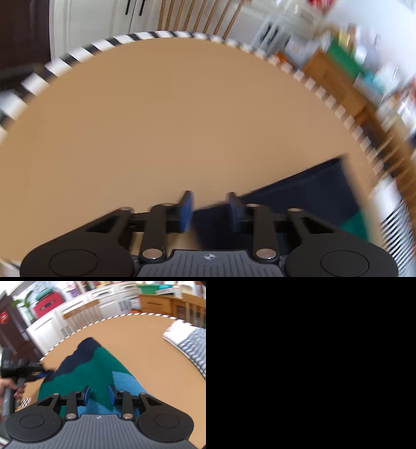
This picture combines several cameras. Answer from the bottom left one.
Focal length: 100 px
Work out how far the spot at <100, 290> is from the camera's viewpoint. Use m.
about 0.954 m

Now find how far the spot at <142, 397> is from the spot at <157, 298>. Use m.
about 0.942 m

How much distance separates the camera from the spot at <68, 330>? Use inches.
about 44.3 in

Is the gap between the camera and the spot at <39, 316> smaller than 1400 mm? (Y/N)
Y

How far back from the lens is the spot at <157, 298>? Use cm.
about 58.6 cm

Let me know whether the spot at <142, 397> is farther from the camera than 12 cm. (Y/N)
N

